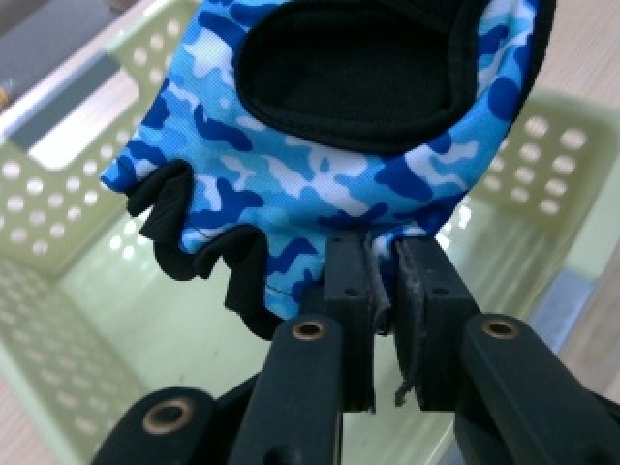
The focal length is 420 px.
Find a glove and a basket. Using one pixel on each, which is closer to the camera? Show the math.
Glove: pixel (322, 128), depth ≈ 8.9 cm
Basket: pixel (103, 334), depth ≈ 25.4 cm
Compare the depths: 8.9 < 25.4
Closer: glove
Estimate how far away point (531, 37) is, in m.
0.085
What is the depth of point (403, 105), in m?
0.091
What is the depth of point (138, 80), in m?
0.279
